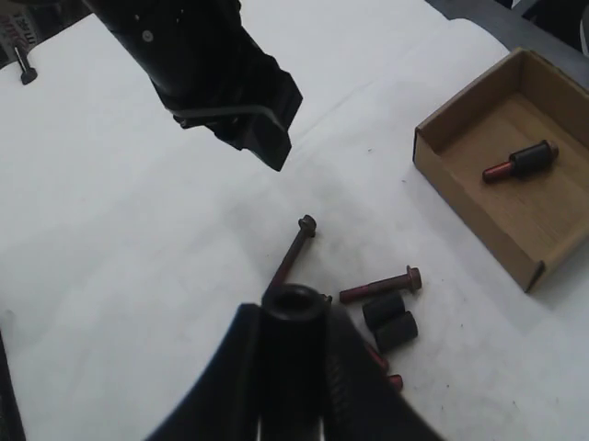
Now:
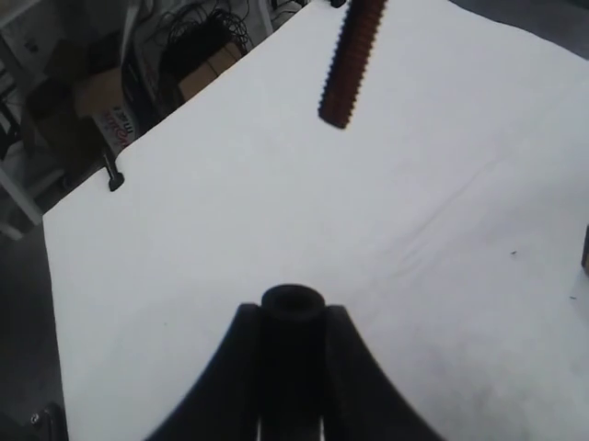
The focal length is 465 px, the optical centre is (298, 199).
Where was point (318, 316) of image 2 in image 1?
on the gripper
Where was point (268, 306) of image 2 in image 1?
on the gripper
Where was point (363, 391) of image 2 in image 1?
on the gripper
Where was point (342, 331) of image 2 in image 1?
on the gripper
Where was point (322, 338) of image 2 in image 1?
on the gripper
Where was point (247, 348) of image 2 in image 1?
on the gripper
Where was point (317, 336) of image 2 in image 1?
on the gripper
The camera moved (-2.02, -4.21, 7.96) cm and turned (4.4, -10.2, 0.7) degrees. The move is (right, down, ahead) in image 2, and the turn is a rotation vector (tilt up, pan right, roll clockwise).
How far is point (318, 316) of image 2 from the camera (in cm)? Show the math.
Same point in image 1: it moves with the camera, so can't triangulate
Depth by eye ≈ 9.9 cm
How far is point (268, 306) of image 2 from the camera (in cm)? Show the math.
Same point in image 1: it moves with the camera, so can't triangulate
Depth by eye ≈ 10.2 cm
